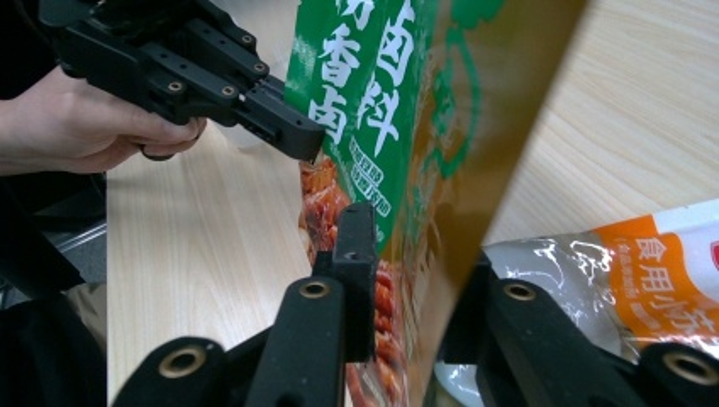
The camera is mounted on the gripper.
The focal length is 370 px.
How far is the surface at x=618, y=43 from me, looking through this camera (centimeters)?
It's 31.6 centimeters away.
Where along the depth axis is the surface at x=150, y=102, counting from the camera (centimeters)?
Looks like 17.3 centimeters.
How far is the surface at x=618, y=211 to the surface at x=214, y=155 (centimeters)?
Best guess: 32.2 centimeters.
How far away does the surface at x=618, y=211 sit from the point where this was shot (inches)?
About 8.9 inches from the camera.
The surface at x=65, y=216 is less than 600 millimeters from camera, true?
Nope.
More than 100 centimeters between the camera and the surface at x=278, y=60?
Nope.
